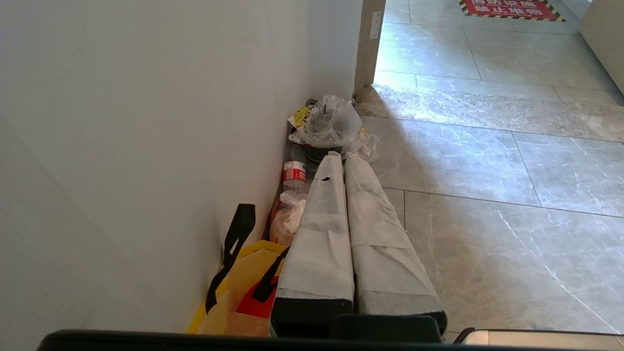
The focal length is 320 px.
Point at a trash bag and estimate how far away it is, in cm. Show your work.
Position in the image: (325, 122)
Edge pixels: (290, 122), (361, 120)
Size in pixels = sqrt((361 - 290)^2 + (122 - 120)^2) = 71 px
Real size ≈ 20.9 cm
Distance = focal length * real size / size in pixels = 320 * 20.9 / 71 = 94.2 cm
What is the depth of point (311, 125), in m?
0.929
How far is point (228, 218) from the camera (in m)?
0.566
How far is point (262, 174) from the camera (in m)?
0.753
